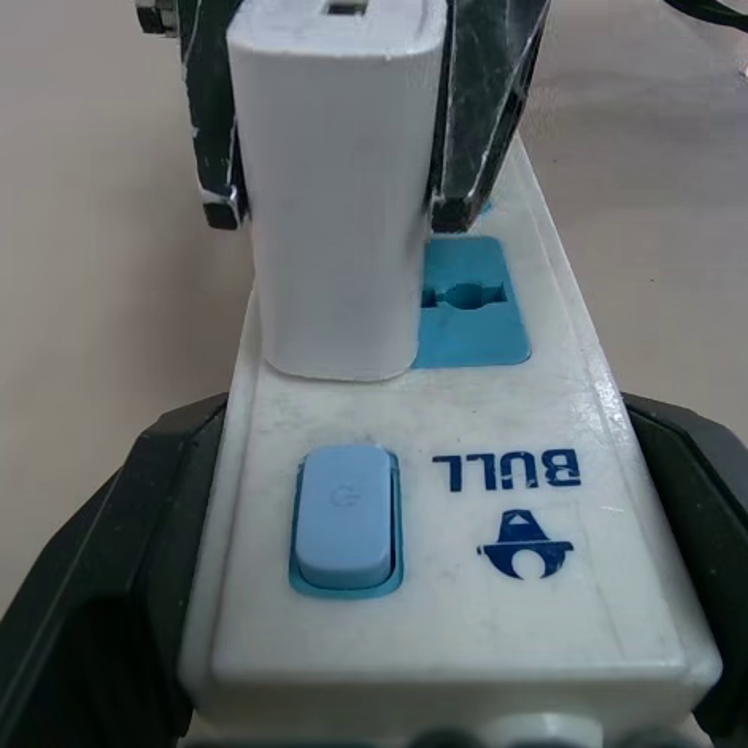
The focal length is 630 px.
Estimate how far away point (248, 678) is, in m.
0.064
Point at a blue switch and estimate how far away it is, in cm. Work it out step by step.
Location: (345, 497)
Opposite edges: (296, 517), (393, 517)
Size in pixels = 393 - 296 = 97 px
Real size: about 1.1 cm
Depth = focal length * real size / size in pixels = 630 * 1.1 / 97 = 7.1 cm
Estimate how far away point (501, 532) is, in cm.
7.4
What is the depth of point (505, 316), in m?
0.100
